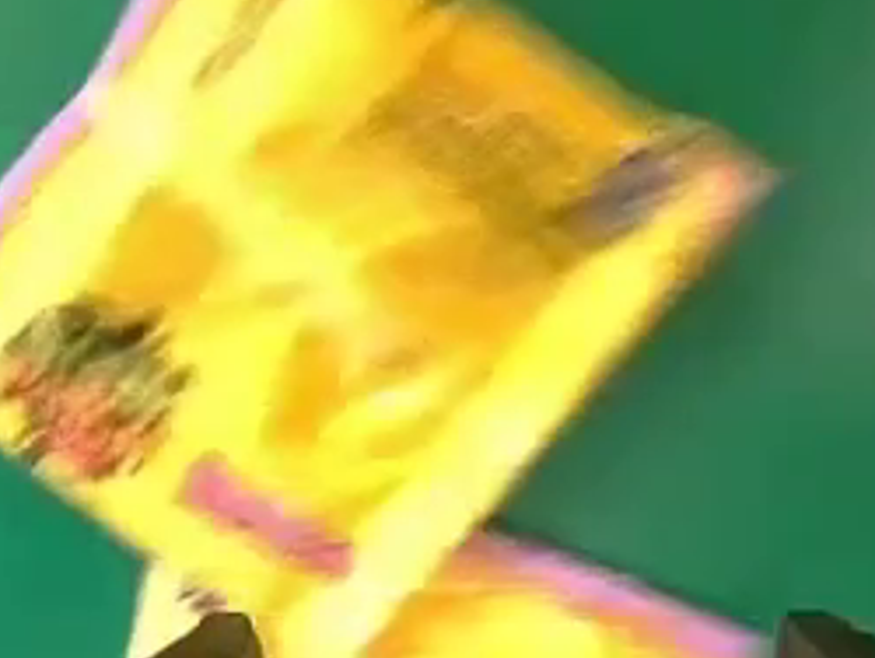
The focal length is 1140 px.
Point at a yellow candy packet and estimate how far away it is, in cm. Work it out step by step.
Location: (341, 232)
Edge pixels: (102, 520), (506, 14)
Size in pixels = sqrt((506 - 102)**2 + (520 - 14)**2) = 647 px
Real size ~ 7.9 cm
Distance from the camera = focal length * real size / size in pixels = 1140 * 7.9 / 647 = 13.9 cm
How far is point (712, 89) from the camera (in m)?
0.135
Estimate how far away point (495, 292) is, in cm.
13.4
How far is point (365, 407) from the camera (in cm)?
14.0
